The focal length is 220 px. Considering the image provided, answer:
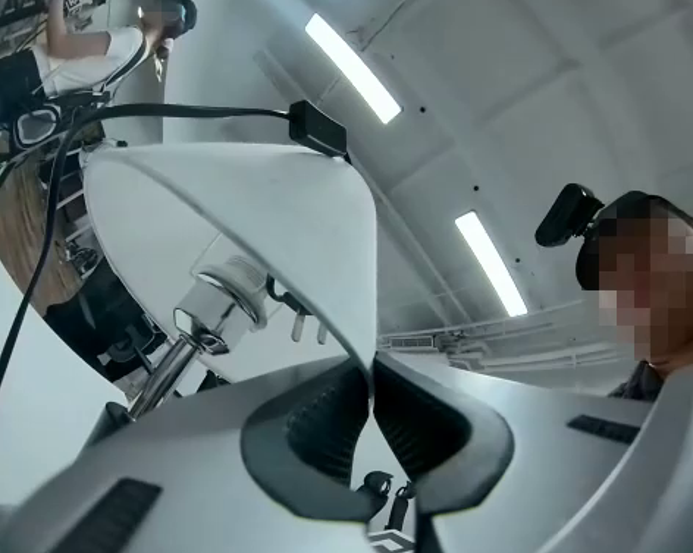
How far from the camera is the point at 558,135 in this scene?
52.68 inches

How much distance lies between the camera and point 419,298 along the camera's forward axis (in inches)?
137.94

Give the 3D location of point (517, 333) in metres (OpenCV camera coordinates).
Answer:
(2.278, 0.852, 2.522)

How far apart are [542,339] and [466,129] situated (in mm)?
2792

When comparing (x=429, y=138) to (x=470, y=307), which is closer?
(x=429, y=138)

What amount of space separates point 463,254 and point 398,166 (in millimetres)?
1461

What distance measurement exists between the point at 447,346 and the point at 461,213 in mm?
2048

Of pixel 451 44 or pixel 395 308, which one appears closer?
pixel 451 44

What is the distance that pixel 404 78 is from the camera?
5.861 feet

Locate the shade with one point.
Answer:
(262, 203)

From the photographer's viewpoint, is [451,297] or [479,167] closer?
[479,167]

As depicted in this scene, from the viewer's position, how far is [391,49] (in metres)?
1.621

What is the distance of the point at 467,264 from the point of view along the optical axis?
279.5cm

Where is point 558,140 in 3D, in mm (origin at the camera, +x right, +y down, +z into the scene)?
(2089, -1283, 1363)

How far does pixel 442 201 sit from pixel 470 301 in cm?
162.1

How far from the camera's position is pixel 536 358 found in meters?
2.051

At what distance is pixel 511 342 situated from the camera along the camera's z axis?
2.622 metres

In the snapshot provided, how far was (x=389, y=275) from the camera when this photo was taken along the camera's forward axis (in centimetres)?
354.2
